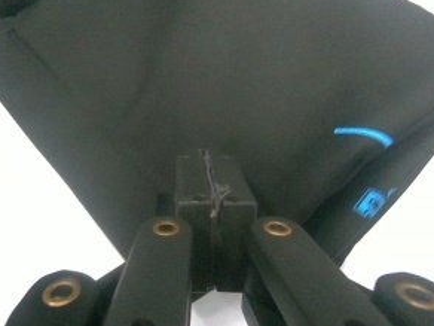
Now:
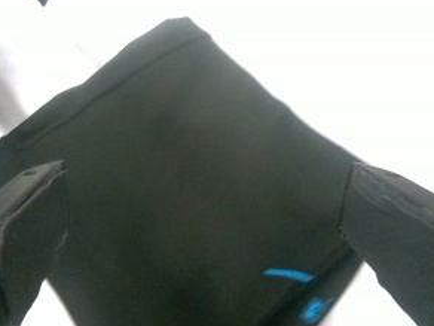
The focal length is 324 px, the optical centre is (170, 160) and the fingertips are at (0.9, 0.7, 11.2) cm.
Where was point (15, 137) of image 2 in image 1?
[3, 1]
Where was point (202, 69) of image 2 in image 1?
out of view
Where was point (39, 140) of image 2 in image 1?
[36, 2]
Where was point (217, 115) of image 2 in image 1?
out of view
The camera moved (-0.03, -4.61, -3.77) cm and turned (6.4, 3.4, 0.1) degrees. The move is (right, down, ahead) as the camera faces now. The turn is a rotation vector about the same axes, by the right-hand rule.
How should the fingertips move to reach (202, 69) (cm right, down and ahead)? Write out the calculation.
Same point in image 1: out of view, so can't triangulate
Depth by eye ≈ 24.1 cm
Right of the camera = (x - centre x) × depth / focal length = (202 - 170) × 24.1 / 324 = 2.4 cm
Down from the camera = (y - centre y) × depth / focal length = (69 - 160) × 24.1 / 324 = -6.8 cm
From the fingertips = (right, down, depth) - fingertips = (2.4, -6.8, 24.1) - (0.9, 0.7, 11.2) = (1.5, -7.5, 12.9) cm
Between the fingers? no
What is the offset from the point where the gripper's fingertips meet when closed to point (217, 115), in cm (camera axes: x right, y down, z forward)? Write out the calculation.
Same point in image 1: out of view, so can't triangulate
Depth by eye ≈ 22.3 cm
Right of the camera = (x - centre x) × depth / focal length = (217 - 170) × 22.3 / 324 = 3.2 cm
Down from the camera = (y - centre y) × depth / focal length = (115 - 160) × 22.3 / 324 = -3.1 cm
From the fingertips = (right, down, depth) - fingertips = (3.2, -3.1, 22.3) - (0.9, 0.7, 11.2) = (2.3, -3.8, 11.1) cm
Between the fingers? no
